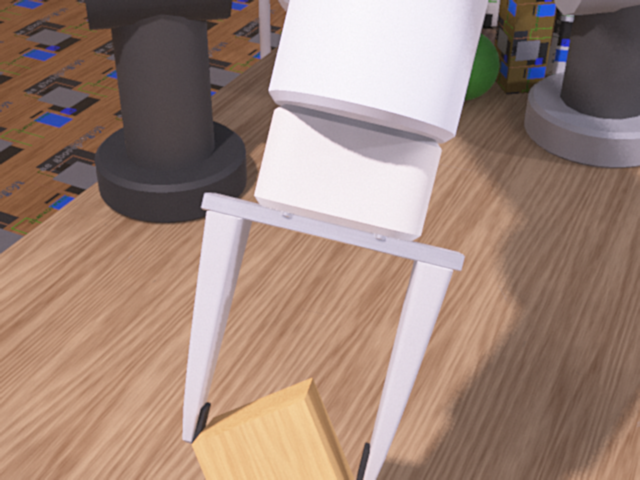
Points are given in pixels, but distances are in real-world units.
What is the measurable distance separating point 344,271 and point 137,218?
0.562ft

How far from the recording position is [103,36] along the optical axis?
9.768 ft

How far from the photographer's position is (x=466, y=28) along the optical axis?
313 millimetres

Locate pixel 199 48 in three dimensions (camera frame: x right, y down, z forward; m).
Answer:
(-0.089, -0.141, 0.683)

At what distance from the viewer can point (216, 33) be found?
3.006m

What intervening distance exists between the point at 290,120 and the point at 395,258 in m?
0.373

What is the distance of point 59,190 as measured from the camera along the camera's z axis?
2214 millimetres

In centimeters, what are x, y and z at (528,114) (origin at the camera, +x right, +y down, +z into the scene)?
(18.9, -11.4, 83.7)

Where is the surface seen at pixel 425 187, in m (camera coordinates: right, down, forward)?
(0.037, -0.019, 0.327)

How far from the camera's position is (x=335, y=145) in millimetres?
323

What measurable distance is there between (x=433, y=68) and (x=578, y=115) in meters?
0.534

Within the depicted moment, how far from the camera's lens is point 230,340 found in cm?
61.2

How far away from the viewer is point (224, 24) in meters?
3.069

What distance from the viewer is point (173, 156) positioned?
0.715 metres

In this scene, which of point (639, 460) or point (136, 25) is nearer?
point (639, 460)

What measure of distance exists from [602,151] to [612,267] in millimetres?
144

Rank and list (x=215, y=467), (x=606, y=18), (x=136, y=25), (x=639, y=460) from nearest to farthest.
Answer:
(x=215, y=467)
(x=639, y=460)
(x=136, y=25)
(x=606, y=18)

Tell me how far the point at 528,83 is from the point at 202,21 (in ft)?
1.222

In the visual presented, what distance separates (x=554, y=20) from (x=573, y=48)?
0.126 metres

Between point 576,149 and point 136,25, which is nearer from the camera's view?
point 136,25

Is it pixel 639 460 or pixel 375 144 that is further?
pixel 639 460

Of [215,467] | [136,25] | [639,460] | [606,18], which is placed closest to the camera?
[215,467]

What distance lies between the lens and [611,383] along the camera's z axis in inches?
22.89
